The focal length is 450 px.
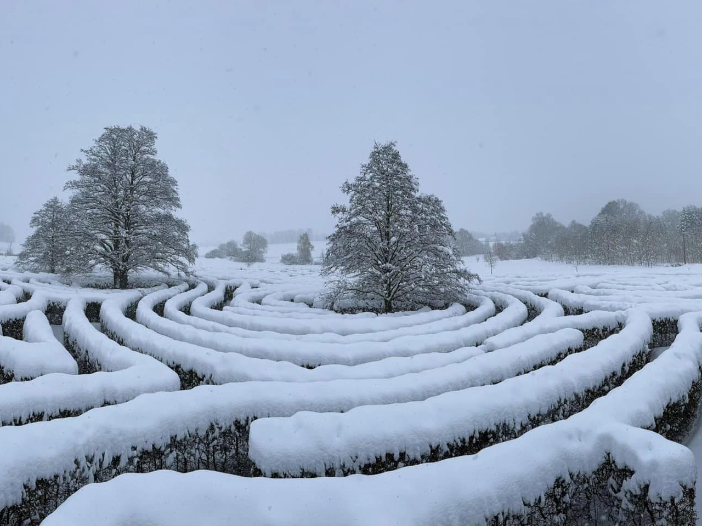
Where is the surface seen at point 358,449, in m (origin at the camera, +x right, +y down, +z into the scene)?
(0.07, 1.94, 4.73)

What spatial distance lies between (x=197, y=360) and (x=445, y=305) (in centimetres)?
1066

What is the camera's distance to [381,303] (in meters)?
16.6

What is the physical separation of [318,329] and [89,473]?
7.30m

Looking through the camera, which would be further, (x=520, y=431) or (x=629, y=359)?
(x=629, y=359)

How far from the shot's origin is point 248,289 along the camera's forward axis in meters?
19.6

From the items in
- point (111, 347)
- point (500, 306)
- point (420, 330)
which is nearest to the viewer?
point (111, 347)

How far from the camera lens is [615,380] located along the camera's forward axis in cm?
839

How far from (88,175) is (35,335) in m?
12.5

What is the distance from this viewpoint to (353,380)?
6829 mm

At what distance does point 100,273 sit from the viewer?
79.5 feet

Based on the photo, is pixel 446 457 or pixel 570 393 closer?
pixel 446 457

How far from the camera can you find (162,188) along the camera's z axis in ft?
66.2

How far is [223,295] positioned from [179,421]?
13123 mm

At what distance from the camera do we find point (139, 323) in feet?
40.5

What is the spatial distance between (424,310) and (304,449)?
11.3 metres

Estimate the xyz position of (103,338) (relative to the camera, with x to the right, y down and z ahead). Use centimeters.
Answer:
(-531, 161, 934)

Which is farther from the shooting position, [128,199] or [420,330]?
[128,199]

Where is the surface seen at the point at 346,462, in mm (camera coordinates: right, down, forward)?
(-64, 2043, 4661)

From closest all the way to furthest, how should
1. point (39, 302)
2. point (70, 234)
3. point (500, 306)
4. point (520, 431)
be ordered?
point (520, 431) → point (39, 302) → point (500, 306) → point (70, 234)

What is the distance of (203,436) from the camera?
5306 mm

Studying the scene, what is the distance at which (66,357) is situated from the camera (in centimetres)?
769

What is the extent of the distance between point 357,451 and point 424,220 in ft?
38.6
